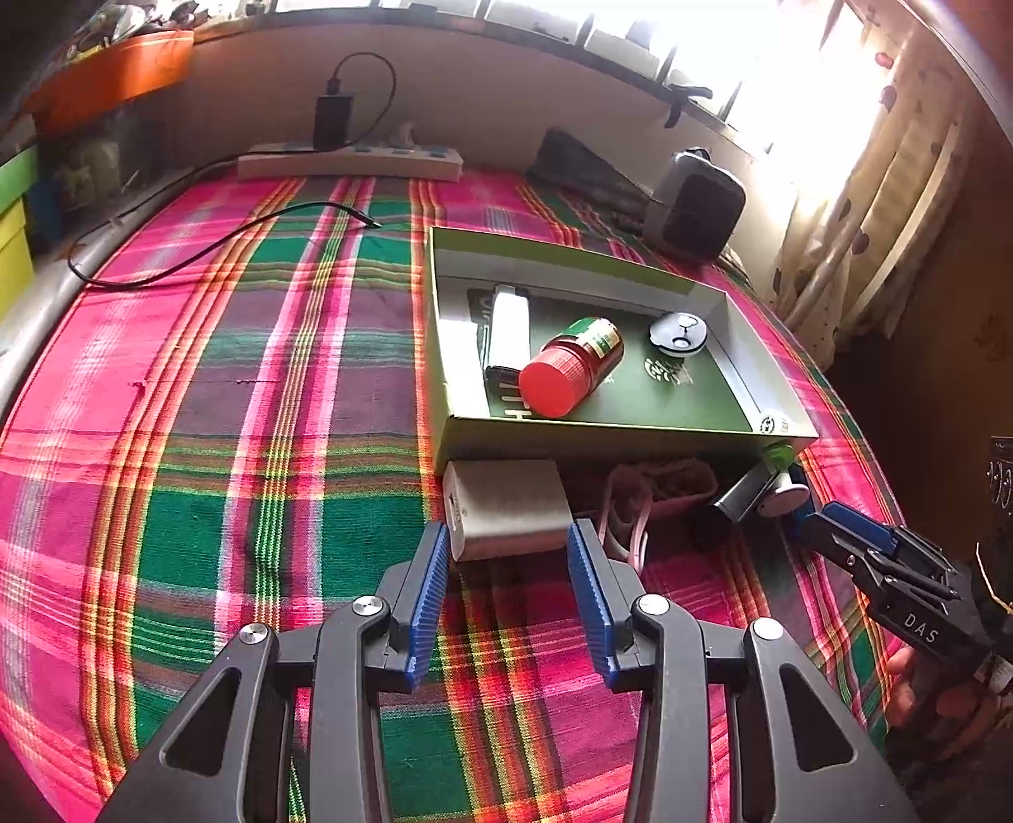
If a depth image from this camera shows near things brighter, would the power strip appear darker than the grey power bank?
(A) yes
(B) no
A
Starting a slow downward pan at the top of the picture, which would a viewer see before the other: the power strip or the red-capped bottle located at (570, 367)?
(A) the red-capped bottle
(B) the power strip
B
In pixel coordinates with the origin at the top-left and y increasing downward, which has the larger y value: the grey power bank or the power strip?
(A) the grey power bank
(B) the power strip
A
Moving sideways at a steady speed, the power strip would exit the picture slowest by heading which way, right or left?
(A) left
(B) right
B
A robot must accept the correct claim about distance to the camera. Which does it accept: the grey power bank is nearer or the power strip is nearer?
(A) the grey power bank is nearer
(B) the power strip is nearer
A
Which direction, right or left, is a sideways-moving arm going if it passes over the red-capped bottle located at (570, 367) before the power strip?
(A) right
(B) left
B
